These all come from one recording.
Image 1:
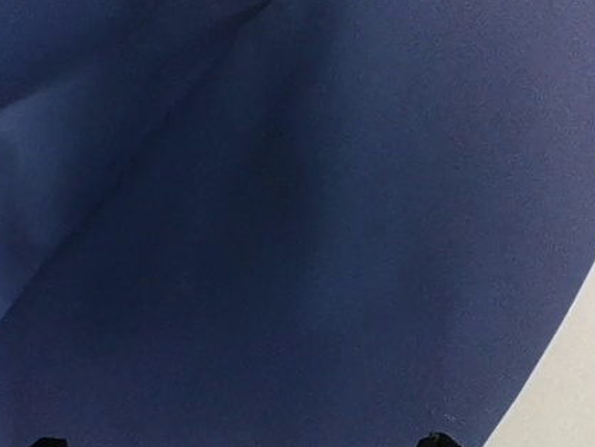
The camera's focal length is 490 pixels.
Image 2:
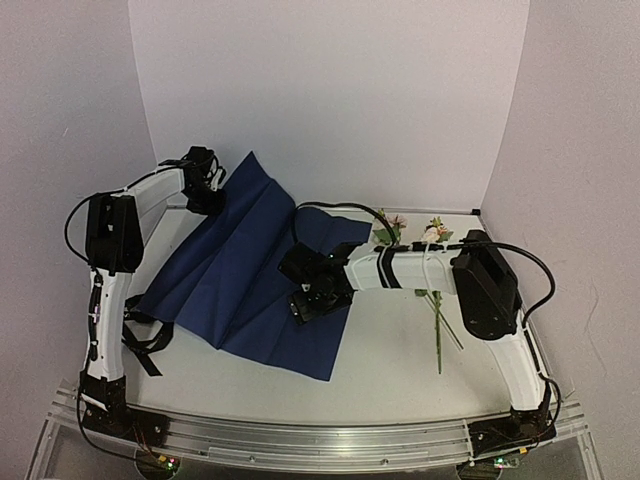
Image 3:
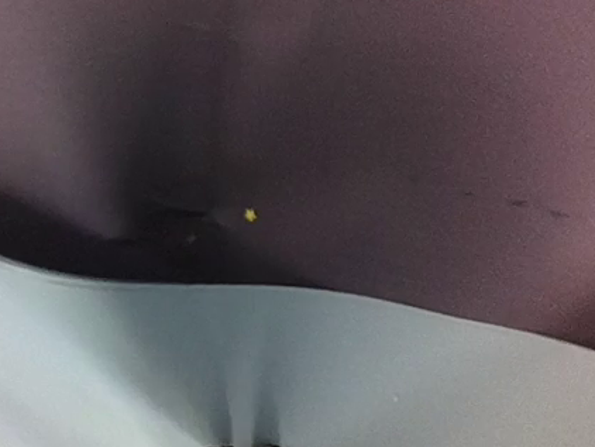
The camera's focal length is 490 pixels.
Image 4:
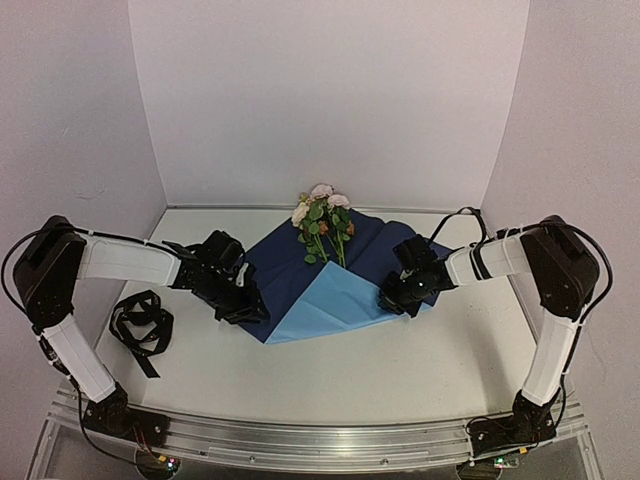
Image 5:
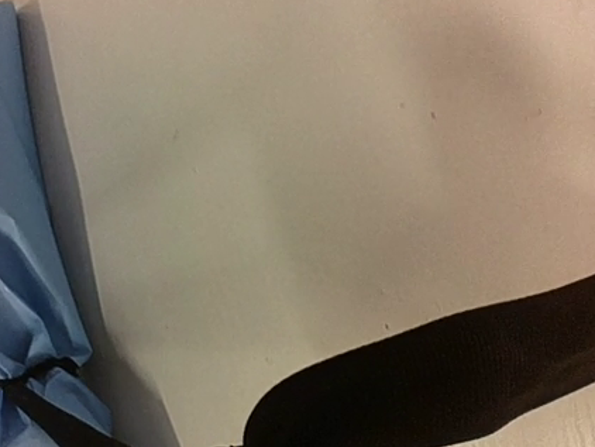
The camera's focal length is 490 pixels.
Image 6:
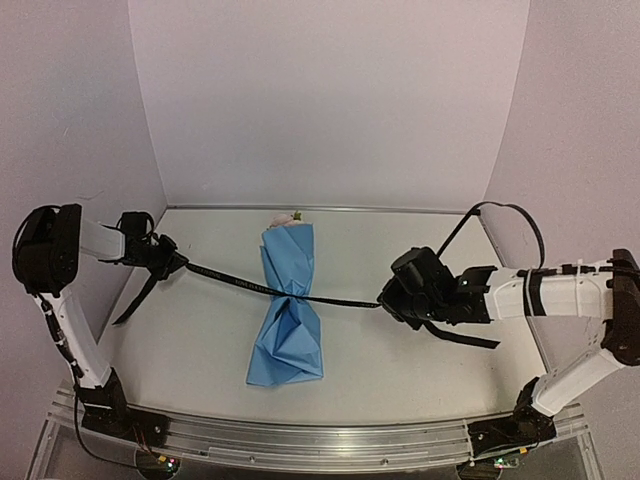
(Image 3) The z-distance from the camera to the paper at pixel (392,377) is 0.077 meters.
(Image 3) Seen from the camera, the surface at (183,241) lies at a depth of 0.087 meters.
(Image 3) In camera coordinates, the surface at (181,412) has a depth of 0.094 meters.
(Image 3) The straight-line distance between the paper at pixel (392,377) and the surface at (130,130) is 0.064 meters.
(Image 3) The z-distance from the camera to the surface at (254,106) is 0.077 meters.
